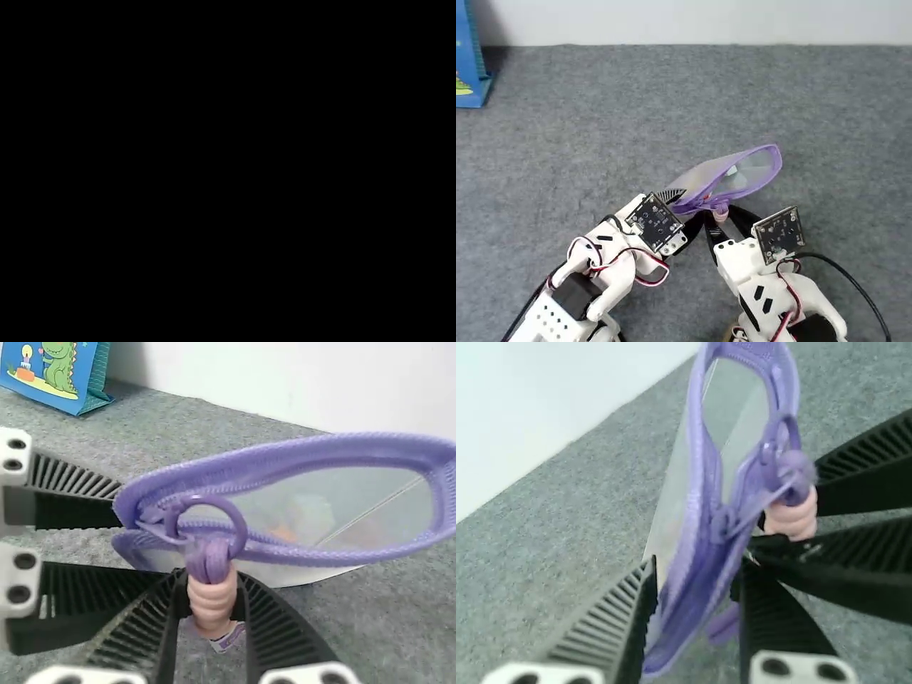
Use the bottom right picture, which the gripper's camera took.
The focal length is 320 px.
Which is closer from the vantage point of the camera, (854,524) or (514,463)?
(854,524)

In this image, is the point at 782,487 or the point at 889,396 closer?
the point at 782,487

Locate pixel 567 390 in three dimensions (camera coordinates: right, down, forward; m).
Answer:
(-0.162, -0.174, 0.458)

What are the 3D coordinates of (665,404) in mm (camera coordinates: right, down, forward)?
(-26, -168, 501)

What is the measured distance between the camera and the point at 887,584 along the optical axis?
74 millimetres

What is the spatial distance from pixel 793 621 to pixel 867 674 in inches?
6.55

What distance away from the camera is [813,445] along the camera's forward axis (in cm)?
36.8

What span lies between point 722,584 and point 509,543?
33.0cm

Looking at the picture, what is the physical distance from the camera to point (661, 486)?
0.378 m

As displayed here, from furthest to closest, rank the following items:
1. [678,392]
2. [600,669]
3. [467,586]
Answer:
[678,392], [467,586], [600,669]

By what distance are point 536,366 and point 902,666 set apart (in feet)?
1.591

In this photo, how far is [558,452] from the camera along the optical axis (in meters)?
0.479

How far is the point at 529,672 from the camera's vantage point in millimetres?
70

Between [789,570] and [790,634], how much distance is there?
0.020 meters

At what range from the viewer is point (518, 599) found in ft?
1.037

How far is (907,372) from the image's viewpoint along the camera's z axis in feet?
1.375

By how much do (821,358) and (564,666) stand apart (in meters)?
0.548

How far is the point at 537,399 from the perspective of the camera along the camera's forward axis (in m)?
0.432

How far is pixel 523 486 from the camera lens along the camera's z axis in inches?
17.37

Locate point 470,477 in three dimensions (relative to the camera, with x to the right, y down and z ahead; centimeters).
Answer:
(-27.1, -4.5, 41.1)

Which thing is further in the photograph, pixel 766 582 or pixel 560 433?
pixel 560 433

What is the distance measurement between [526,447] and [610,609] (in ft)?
1.372

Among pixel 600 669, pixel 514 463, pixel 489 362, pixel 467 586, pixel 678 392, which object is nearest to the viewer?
pixel 600 669
